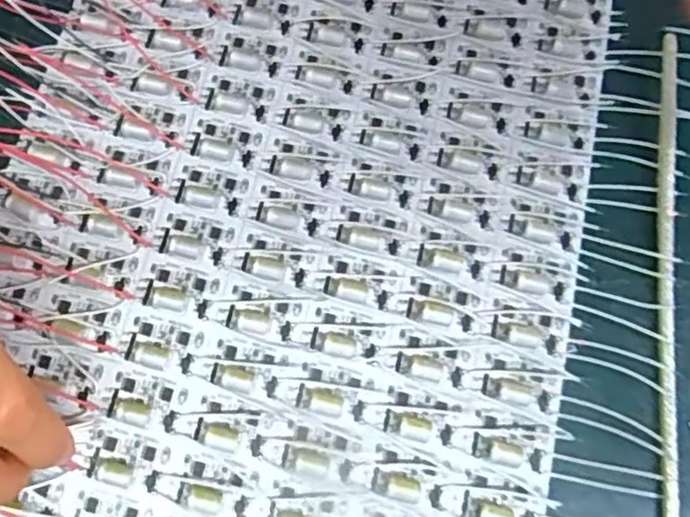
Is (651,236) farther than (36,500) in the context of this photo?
Yes

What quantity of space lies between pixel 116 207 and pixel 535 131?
0.186 meters

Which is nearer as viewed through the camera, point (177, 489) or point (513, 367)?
point (177, 489)

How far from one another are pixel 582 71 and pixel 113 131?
215 mm

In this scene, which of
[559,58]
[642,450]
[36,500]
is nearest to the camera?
[36,500]

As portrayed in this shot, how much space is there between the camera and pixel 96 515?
0.251 m

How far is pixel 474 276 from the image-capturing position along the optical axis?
29.1 centimetres

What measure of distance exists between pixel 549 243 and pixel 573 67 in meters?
0.086

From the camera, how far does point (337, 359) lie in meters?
0.273

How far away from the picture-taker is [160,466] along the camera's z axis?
258 mm

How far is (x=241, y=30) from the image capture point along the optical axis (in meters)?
0.301

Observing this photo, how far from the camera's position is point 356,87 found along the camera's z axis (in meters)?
0.302

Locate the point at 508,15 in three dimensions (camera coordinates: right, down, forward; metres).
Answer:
(0.076, -0.115, 0.321)

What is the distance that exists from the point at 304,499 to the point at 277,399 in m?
0.038

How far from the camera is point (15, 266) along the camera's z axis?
0.262 meters

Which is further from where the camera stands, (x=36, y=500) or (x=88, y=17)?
(x=88, y=17)

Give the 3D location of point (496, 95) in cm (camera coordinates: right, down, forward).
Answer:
(6.7, -7.4, 30.9)

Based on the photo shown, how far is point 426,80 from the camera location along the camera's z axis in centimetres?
30.7

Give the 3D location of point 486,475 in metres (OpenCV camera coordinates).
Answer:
(0.052, 0.081, 0.271)

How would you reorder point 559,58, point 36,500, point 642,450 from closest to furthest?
point 36,500 → point 642,450 → point 559,58

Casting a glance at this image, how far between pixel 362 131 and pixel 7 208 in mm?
155

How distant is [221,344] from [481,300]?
0.355 feet

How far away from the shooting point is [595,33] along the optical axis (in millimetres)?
324
